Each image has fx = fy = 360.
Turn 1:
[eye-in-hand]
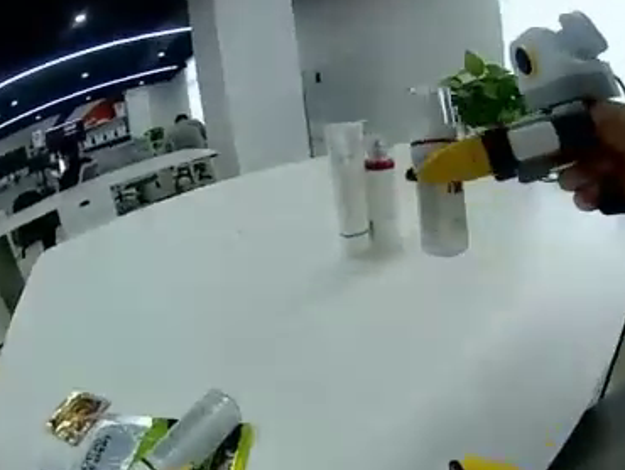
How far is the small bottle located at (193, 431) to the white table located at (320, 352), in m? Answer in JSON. {"result_m": 0.14}
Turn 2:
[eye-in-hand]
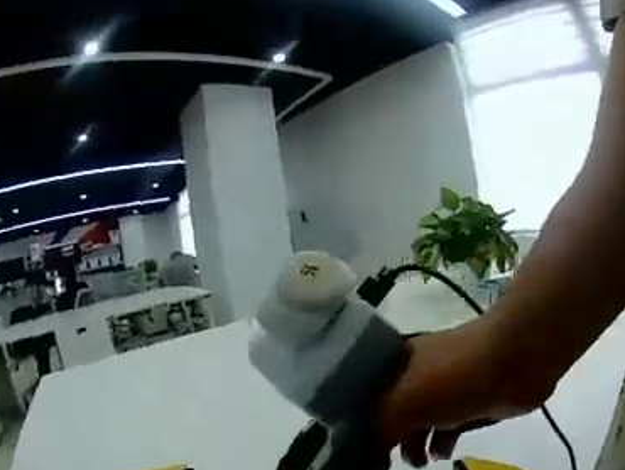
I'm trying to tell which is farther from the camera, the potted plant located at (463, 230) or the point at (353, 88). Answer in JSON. {"result": "point at (353, 88)"}
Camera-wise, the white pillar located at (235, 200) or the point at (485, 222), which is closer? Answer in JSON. {"result": "point at (485, 222)"}
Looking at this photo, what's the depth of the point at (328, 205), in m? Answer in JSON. {"result_m": 3.62}
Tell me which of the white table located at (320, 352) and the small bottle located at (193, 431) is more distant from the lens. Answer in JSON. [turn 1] {"result": "white table"}
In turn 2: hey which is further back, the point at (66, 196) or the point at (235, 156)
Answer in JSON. {"result": "point at (66, 196)"}
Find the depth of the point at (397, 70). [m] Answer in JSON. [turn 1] {"result_m": 2.88}
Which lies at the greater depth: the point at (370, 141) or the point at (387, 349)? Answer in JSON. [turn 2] {"result": "point at (370, 141)"}
